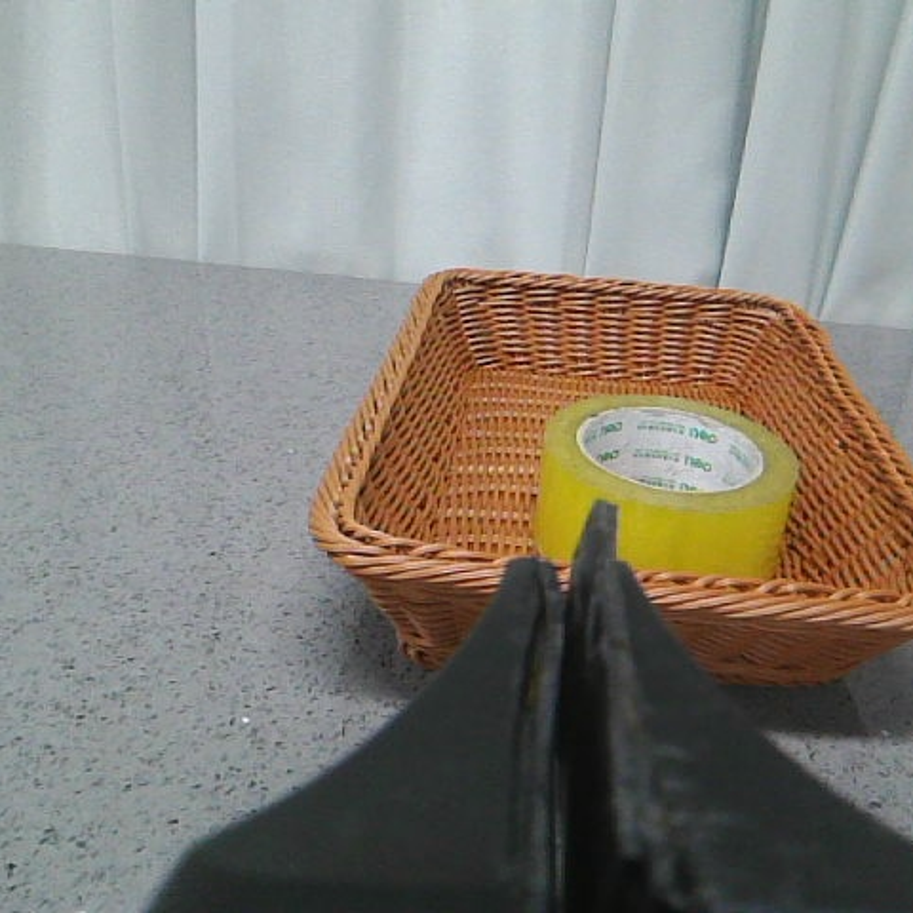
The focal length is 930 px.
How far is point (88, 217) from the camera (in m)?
0.745
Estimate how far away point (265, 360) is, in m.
0.603
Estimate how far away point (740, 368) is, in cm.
60.5
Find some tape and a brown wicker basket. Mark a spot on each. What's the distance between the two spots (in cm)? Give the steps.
Tape: pixel (649, 465), depth ≈ 45.0 cm
Brown wicker basket: pixel (421, 508), depth ≈ 42.8 cm
Gap in the image plane ≈ 10.8 cm
Depth gap = 45.0 - 42.8 = 2.2 cm
Straight-line distance = sqrt(gap in the image plane^2 + depth gap^2) = sqrt(10.8^2 + 2.2^2) = 11.0 cm
